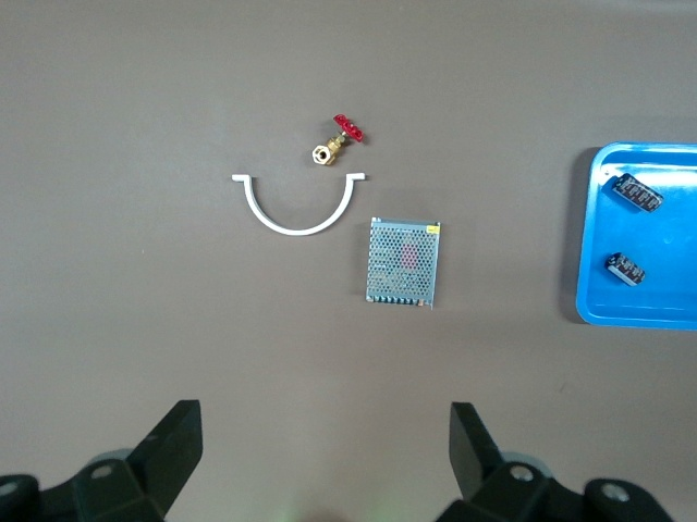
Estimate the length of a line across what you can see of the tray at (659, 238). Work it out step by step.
Actual size ≈ 26.3 cm
Edge pixels: (636, 327), (642, 143)
Size in the image = √((642 − 636)² + (327 − 143)²) = 184 px
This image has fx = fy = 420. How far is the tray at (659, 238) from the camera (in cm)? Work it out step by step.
Distance = focal length × actual size ÷ size in the image = 420 × 26.3 ÷ 184 = 60.0 cm
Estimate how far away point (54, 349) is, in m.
0.708
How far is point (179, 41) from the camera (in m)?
0.629
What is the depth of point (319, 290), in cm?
66.7
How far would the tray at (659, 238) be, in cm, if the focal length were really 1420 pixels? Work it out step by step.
Distance = focal length × actual size ÷ size in the image = 1420 × 26.3 ÷ 184 = 203.0 cm
